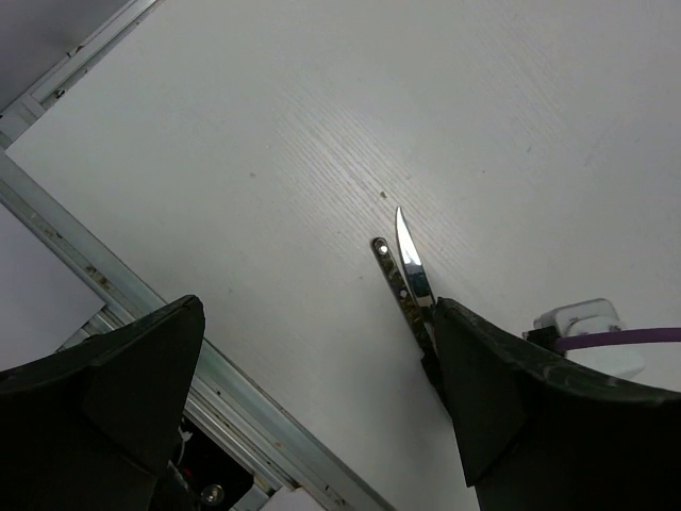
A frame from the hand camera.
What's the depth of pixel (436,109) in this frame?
approximately 39.0 centimeters
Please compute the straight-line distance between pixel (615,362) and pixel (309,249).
approximately 24.5 centimeters
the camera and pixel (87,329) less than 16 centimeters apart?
nope
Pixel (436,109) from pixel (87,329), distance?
approximately 37.1 centimeters
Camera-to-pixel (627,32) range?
approximately 41.0 centimeters
